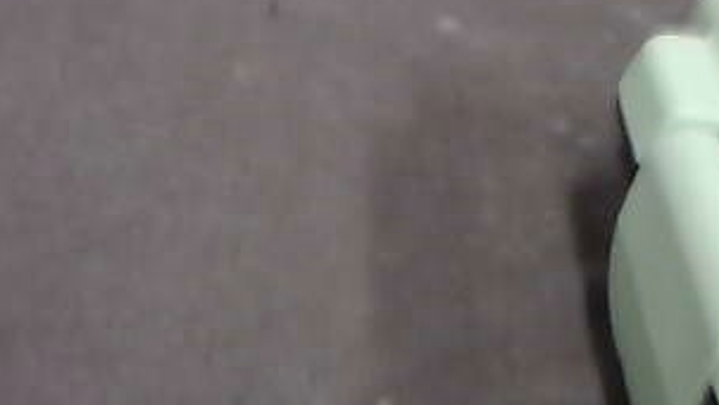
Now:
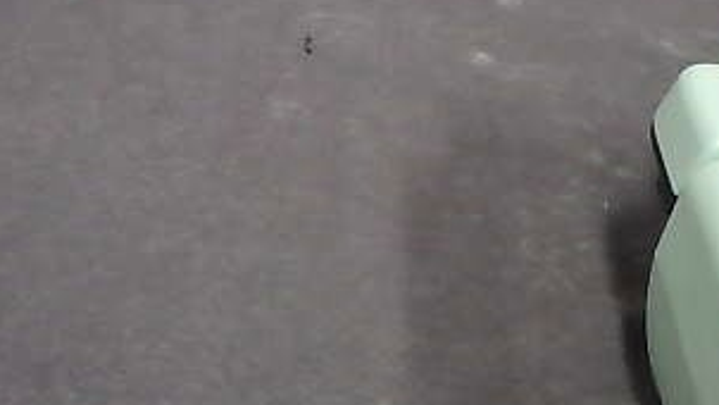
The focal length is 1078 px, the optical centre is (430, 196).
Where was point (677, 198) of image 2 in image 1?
[639, 167]
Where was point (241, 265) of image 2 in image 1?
[204, 231]
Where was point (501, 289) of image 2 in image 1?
[465, 257]
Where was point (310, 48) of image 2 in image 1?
[275, 13]
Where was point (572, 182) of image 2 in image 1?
[537, 150]
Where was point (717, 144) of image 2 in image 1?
[680, 113]
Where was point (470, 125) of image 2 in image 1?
[436, 92]
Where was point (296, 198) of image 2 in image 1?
[260, 165]
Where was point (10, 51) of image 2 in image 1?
out of view
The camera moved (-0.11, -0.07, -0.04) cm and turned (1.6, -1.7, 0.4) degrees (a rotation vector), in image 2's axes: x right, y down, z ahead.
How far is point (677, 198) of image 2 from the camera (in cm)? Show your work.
Match in image 1: (639, 167)
Lens distortion: small
With the camera's turn undone = (639, 167) rotated by (-1.6, 1.7, -0.4) degrees = (672, 195)
Parallax in x = 672 − 677 = -5 px, too small to triangulate
Depth by eye ≈ 28.7 cm
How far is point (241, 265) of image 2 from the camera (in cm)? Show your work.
Match in image 1: (204, 231)
Lens distortion: small
With the camera's turn undone = (204, 231) rotated by (-1.6, 1.7, -0.4) degrees = (237, 262)
Parallax in x = 237 − 241 = -4 px, too small to triangulate
Depth by eye ≈ 32.5 cm
